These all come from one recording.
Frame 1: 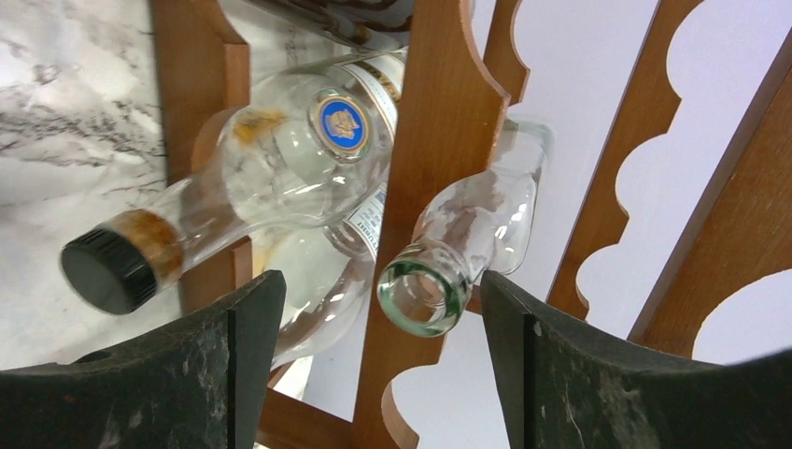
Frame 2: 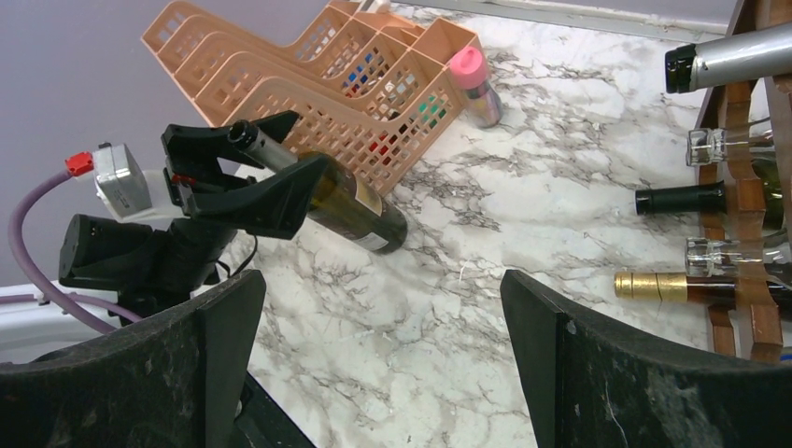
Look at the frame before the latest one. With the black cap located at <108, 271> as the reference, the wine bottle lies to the right in the picture.
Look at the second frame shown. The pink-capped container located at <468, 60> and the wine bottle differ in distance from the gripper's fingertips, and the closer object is the wine bottle.
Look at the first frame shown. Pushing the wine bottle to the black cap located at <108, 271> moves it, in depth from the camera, closer
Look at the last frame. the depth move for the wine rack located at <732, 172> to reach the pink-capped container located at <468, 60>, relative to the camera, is farther
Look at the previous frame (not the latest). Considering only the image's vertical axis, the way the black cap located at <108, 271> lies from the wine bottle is down.
